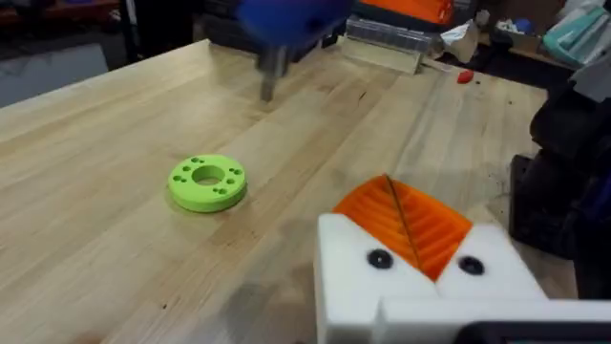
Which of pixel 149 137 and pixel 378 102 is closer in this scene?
pixel 149 137

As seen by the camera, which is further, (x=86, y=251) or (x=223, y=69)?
(x=223, y=69)

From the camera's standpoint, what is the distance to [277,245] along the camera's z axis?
1.202ft

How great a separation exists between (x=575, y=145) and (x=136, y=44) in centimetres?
268.6

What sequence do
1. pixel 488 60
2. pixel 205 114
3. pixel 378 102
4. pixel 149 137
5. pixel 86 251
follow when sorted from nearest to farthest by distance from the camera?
pixel 86 251 → pixel 149 137 → pixel 205 114 → pixel 378 102 → pixel 488 60

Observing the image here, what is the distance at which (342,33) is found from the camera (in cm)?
97.6

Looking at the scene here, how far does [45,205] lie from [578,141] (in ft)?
1.872

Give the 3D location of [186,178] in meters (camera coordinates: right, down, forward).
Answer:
(-0.135, 0.003, 0.404)

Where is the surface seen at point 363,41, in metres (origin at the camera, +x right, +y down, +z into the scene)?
(0.143, -0.316, 0.821)

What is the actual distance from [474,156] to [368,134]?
0.557 ft

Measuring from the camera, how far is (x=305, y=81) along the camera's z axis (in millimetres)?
714

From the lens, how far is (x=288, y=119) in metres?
0.581

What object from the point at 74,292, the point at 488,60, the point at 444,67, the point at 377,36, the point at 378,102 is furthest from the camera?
the point at 488,60

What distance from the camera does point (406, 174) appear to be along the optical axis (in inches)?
19.47

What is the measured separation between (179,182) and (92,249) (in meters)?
0.110

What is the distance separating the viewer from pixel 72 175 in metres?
0.417

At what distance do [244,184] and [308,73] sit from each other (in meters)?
0.414

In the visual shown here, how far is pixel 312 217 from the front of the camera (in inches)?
15.92

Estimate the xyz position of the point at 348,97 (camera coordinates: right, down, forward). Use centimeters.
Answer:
(9.0, -15.0, 67.5)

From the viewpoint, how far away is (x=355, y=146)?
0.539 metres

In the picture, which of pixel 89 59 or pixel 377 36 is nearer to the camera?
pixel 377 36

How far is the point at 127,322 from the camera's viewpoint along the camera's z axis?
11.21 inches

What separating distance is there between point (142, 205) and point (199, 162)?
0.081m
